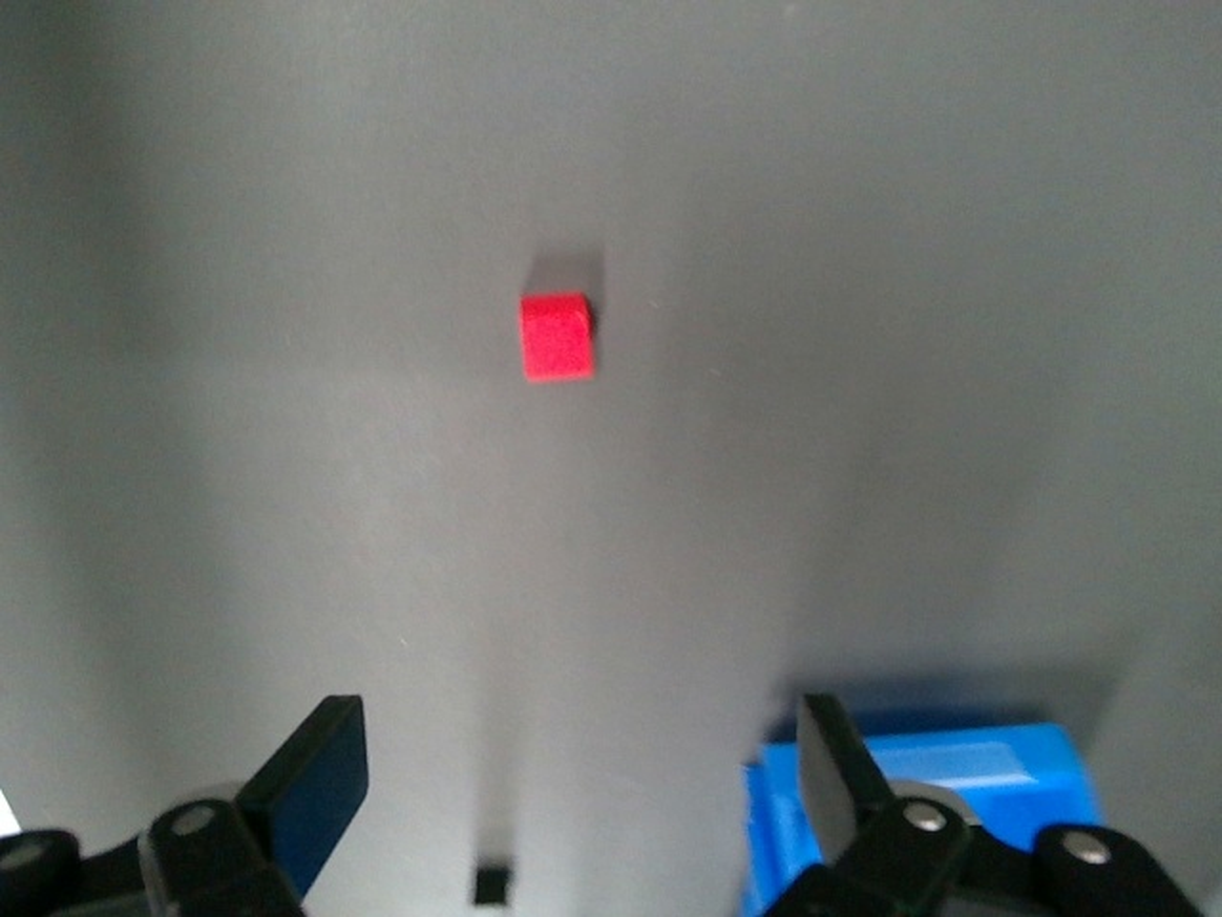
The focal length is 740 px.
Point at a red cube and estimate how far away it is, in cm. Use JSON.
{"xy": [558, 329], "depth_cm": 39.2}
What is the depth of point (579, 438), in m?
0.456
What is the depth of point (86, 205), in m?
0.362
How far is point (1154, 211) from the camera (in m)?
0.420
